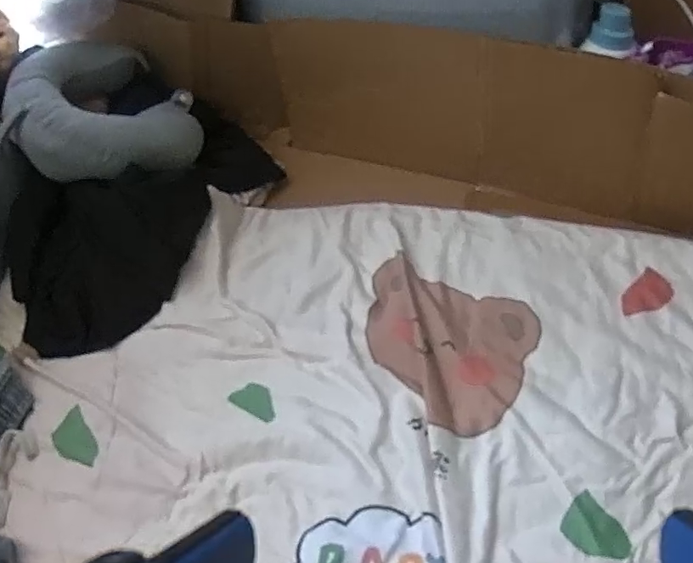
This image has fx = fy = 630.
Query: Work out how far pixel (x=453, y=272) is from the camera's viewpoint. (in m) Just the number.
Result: 0.697
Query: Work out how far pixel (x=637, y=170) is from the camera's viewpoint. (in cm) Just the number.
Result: 66.4
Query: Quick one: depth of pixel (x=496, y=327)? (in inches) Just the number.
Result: 25.0
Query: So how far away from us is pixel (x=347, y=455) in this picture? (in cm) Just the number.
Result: 55.6
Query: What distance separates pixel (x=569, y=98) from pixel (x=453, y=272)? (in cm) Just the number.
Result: 23.7
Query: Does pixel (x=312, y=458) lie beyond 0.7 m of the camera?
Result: no
